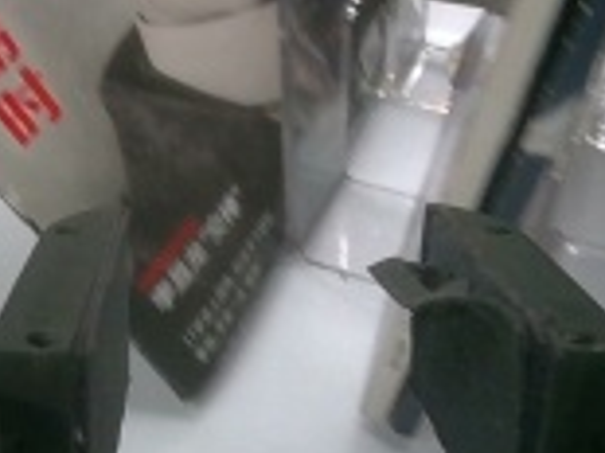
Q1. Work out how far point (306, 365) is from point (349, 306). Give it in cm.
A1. approx. 2.8 cm

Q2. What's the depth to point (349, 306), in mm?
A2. approx. 292 mm

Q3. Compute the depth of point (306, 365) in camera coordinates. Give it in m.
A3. approx. 0.275 m

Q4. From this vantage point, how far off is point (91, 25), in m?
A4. approx. 0.234 m

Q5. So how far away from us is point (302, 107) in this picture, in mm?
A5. approx. 268 mm

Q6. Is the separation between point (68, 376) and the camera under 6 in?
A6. yes

